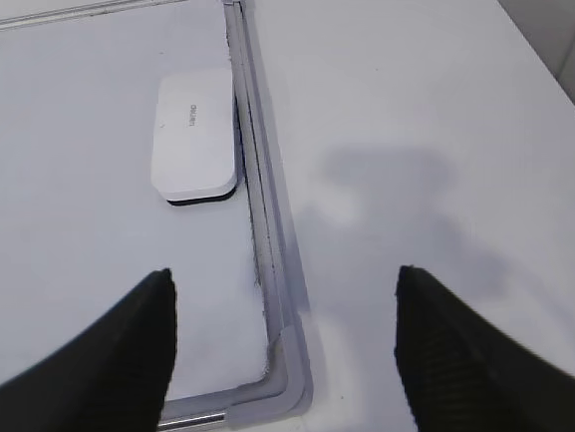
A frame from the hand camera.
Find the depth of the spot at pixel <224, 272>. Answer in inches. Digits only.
13.2
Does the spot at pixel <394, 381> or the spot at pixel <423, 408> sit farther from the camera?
spot at pixel <394, 381>
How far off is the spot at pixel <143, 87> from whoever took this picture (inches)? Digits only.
17.7
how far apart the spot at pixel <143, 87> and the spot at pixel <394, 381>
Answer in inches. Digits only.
13.1
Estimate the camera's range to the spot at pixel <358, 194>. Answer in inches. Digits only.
14.6
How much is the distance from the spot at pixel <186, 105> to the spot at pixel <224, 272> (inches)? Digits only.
5.5
